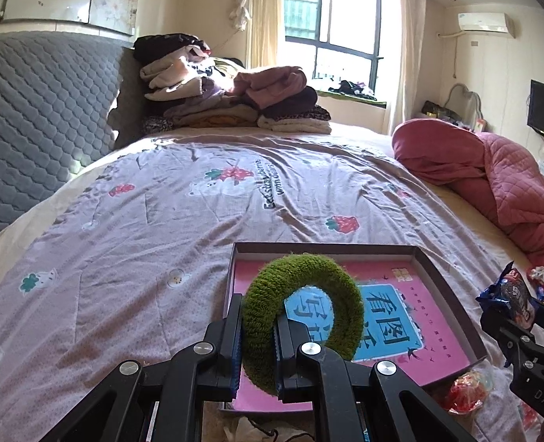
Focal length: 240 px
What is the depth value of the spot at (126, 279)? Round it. About 27 centimetres from the camera.
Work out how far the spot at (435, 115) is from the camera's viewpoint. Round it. Looks like 229 centimetres.
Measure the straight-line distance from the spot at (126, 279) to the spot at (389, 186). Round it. roughly 63 centimetres
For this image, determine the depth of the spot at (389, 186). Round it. 60 centimetres.
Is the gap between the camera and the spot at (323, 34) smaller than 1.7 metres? no
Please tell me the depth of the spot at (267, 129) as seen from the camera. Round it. Around 114 centimetres.
